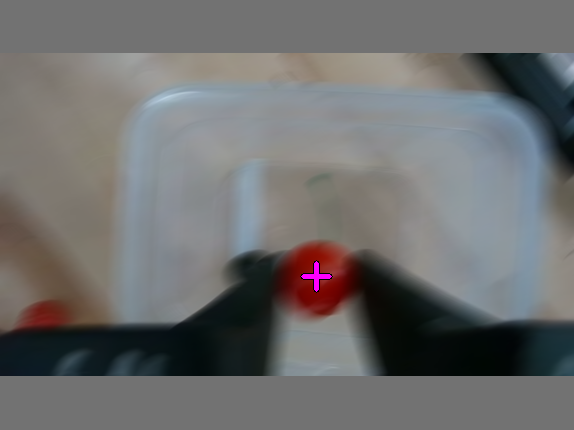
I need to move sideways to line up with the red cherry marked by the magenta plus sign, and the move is 0.3 cm left.
